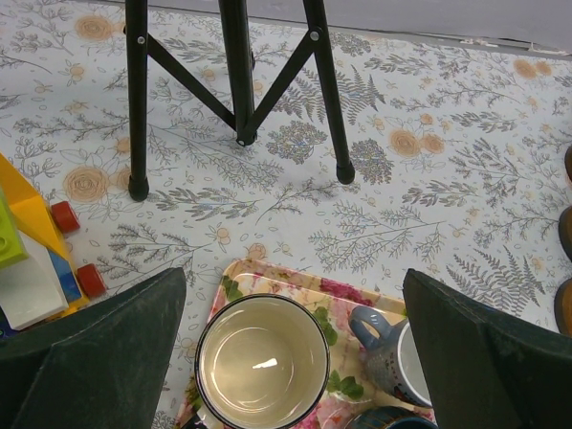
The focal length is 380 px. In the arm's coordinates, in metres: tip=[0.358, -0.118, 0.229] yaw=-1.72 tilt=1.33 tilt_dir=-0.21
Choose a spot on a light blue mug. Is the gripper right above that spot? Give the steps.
Light blue mug: pixel (394, 369)
Going straight down, the gripper lands at: (238, 349)
Offset right in the picture ~ 0.104 m
Offset up in the picture ~ -0.020 m
Picture right, in the arm's axes = (cos(yaw), sin(yaw)) = (cos(-1.72), sin(-1.72)) = (-0.149, -0.989)
Picture up, in the arm's axes = (-sin(yaw), cos(yaw)) = (0.989, -0.149)
Move = offset right * picture right + offset up * picture up = 0.104 * (-0.149, -0.989) + (-0.020) * (0.989, -0.149) = (-0.035, -0.100) m
New position = tip + move = (0.358, -0.118) + (-0.035, -0.100) = (0.323, -0.218) m
Distance to move = sqrt((-0.035)**2 + (-0.100)**2) = 0.106 m
Lined up (within 0.02 m)? 0.106 >= 0.02, so no
